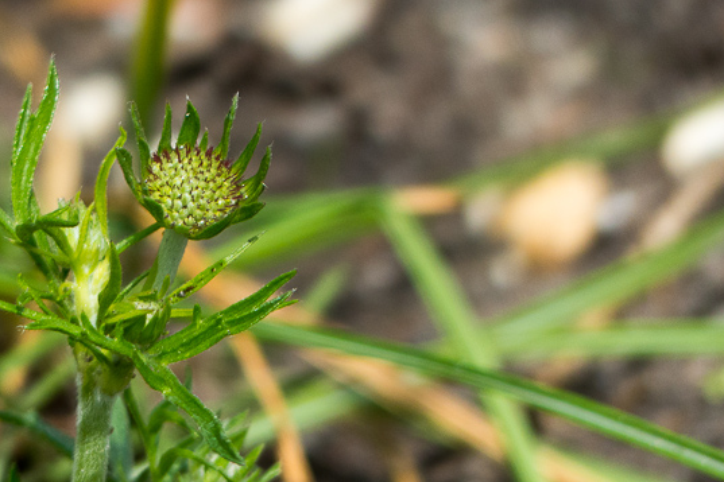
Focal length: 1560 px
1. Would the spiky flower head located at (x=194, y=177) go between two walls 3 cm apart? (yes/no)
yes
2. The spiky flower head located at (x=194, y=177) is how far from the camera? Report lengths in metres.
0.159
